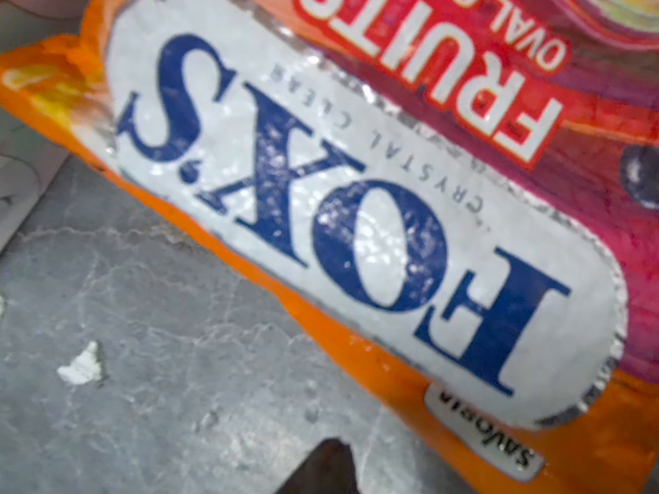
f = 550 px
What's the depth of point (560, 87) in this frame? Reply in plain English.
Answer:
Seen from the camera, point (560, 87) lies at a depth of 3.0in.
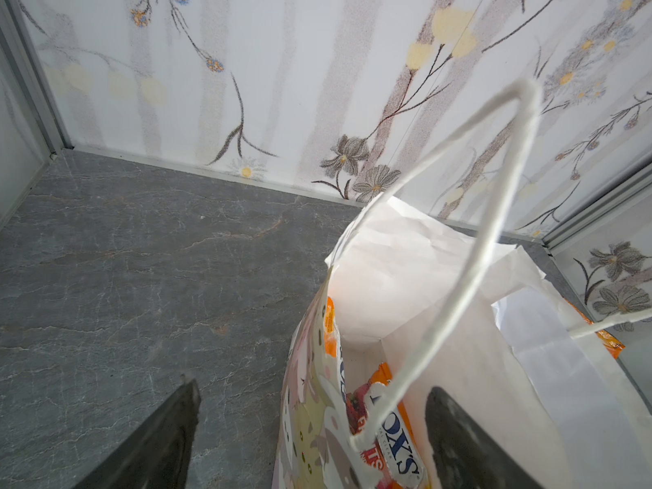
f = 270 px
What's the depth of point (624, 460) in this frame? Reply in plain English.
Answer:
Seen from the camera, point (624, 460) lies at a depth of 6.4in.
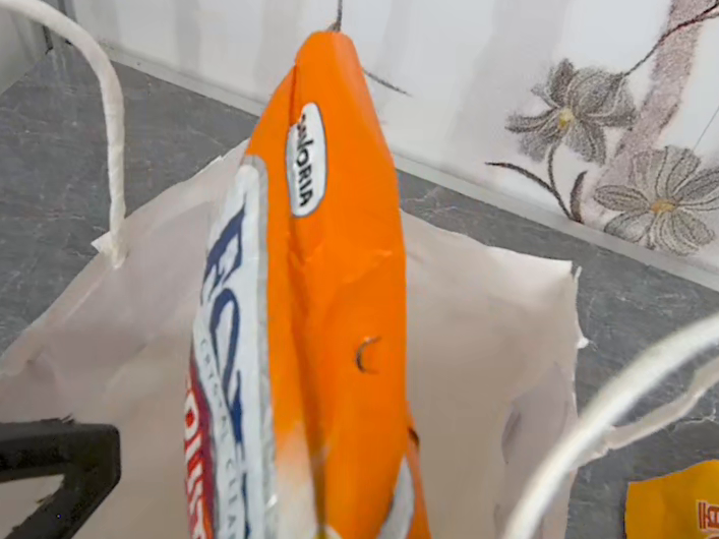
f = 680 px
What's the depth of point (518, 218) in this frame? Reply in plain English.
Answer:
Seen from the camera, point (518, 218) lies at a depth of 23.7in.
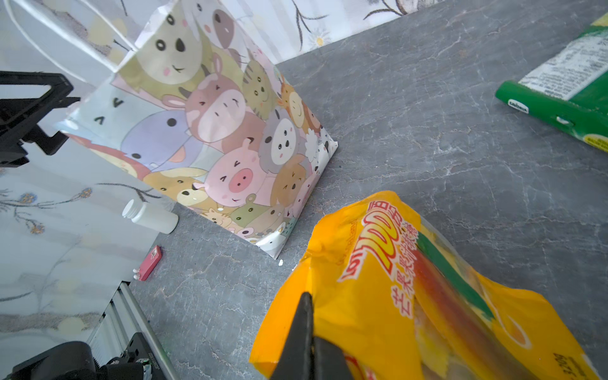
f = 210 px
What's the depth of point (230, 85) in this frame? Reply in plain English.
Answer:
Seen from the camera, point (230, 85) lies at a depth of 6.7in.
